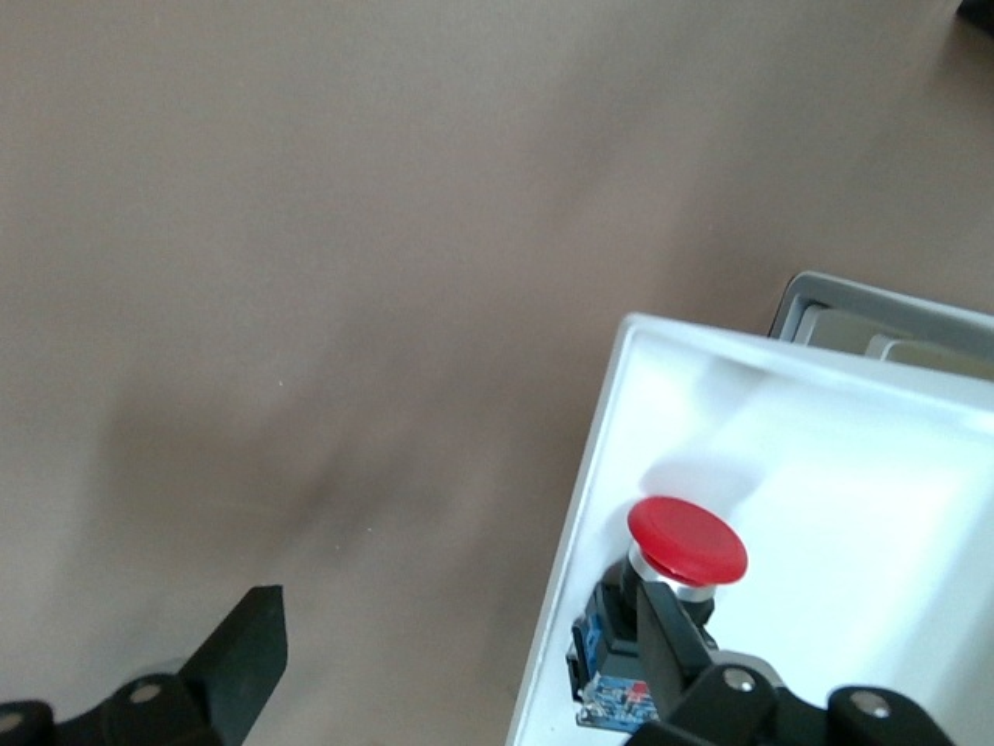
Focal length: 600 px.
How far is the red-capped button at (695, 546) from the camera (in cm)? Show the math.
Real size ~ 3.6 cm
Opposite edges: (630, 514), (744, 571)
Size in pixels = sqrt((744 - 630)**2 + (571 - 514)**2) = 127 px
Distance from the camera = focal length * real size / size in pixels = 600 * 3.6 / 127 = 17.0 cm
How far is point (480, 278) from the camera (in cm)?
32.9
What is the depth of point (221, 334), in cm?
33.7
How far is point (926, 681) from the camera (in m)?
0.233
